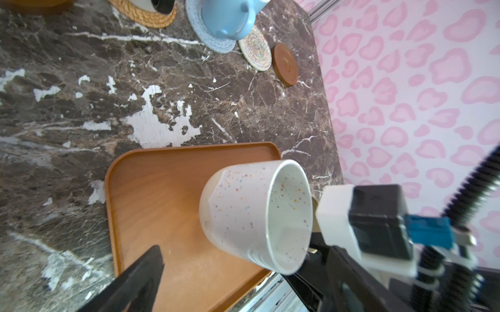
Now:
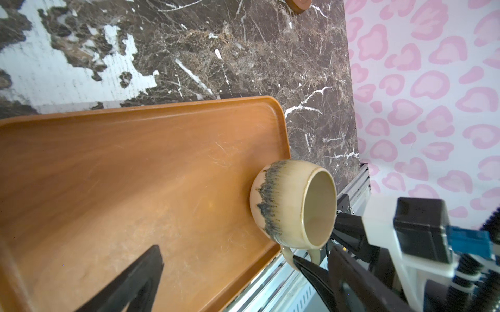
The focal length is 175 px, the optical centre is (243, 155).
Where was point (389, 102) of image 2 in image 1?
[366, 149]
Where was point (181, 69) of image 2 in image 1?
[214, 124]
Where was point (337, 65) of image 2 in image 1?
[321, 120]
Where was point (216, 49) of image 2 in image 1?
[235, 111]
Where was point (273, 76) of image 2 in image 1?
[272, 128]
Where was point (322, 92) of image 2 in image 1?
[309, 140]
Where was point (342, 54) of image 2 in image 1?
[324, 112]
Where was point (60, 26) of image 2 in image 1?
[157, 102]
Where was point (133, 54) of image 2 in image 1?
[190, 116]
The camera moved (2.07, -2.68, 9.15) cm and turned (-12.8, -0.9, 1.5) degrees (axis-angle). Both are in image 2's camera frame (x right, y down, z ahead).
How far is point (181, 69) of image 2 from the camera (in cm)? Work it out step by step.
In image 1: (214, 124)
Lens distortion: small, but non-square pixels can throw off triangulation
Depth ≈ 19.0 cm
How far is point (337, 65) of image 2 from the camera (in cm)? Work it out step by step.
In image 1: (321, 120)
Lens distortion: small
Corrected for the turn = (321, 120) rotated by (12.8, 0.9, -1.5) degrees = (329, 74)
Shift in y = 74 − 65 = 9 px, too small to triangulate
Depth ≈ 45.7 cm
